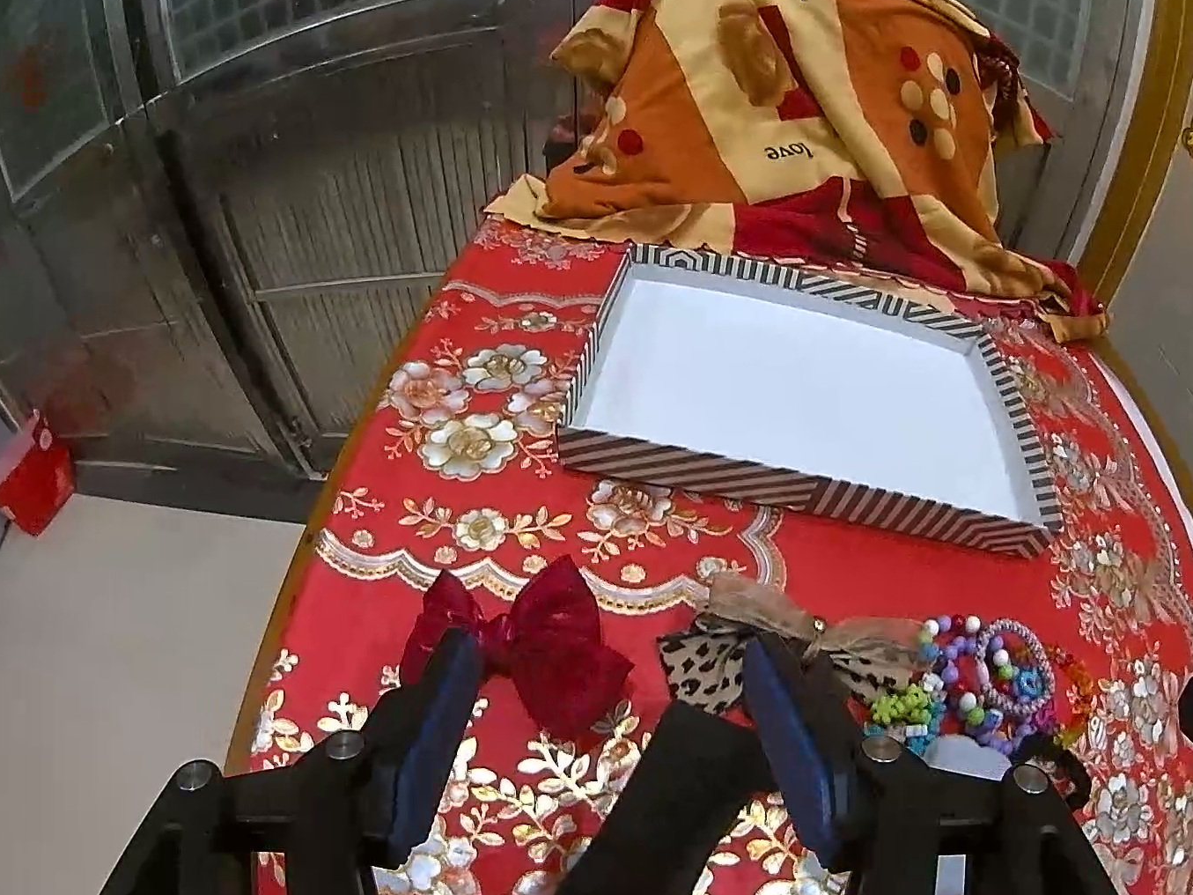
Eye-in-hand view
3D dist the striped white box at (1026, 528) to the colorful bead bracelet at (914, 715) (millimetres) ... 146
